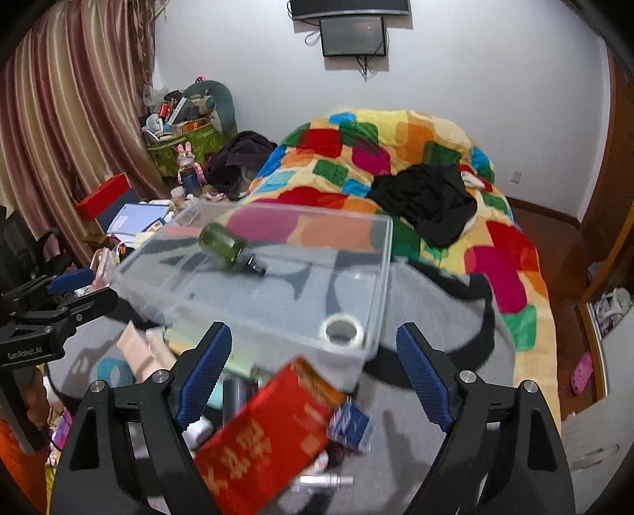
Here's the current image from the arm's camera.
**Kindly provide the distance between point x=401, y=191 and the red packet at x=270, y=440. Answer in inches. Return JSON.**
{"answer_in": 24.2}

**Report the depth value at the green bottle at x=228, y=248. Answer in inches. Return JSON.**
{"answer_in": 11.2}

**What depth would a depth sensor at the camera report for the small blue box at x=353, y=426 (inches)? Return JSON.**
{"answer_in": 5.4}

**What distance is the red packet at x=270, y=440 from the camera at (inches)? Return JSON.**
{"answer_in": 4.6}

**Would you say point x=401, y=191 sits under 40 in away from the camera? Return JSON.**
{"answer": true}

